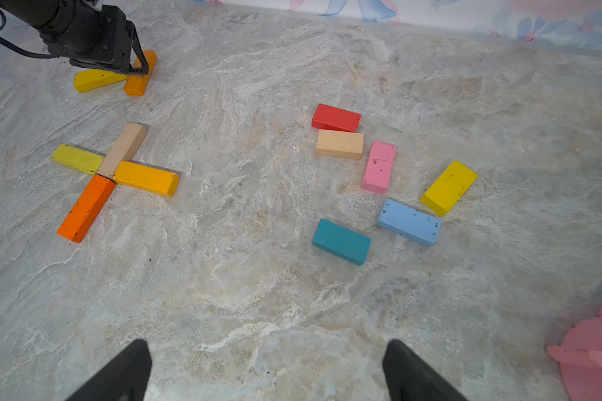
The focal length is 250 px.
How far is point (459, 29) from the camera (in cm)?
40.4
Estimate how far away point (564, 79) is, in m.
0.343
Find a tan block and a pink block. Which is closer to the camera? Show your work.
Tan block: pixel (123, 148), depth ≈ 36.6 cm
Pink block: pixel (378, 167), depth ≈ 31.2 cm
Depths: 31.2 < 36.6
Closer: pink block
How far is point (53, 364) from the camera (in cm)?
28.3
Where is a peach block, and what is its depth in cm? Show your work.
Location: (339, 143)
Endpoints: (317, 141), (363, 147)
Size in pixels = √((363 − 317)² + (147 − 141)²) = 46 px
True size ≈ 6.0 cm
Depth = focal length × true size / size in pixels = 250 × 6.0 / 46 = 32.6 cm
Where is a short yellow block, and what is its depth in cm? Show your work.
Location: (449, 187)
Endpoints: (431, 209), (466, 167)
Size in pixels = √((466 − 431)² + (209 − 167)²) = 55 px
True size ≈ 6.6 cm
Depth = focal length × true size / size in pixels = 250 × 6.6 / 55 = 30.0 cm
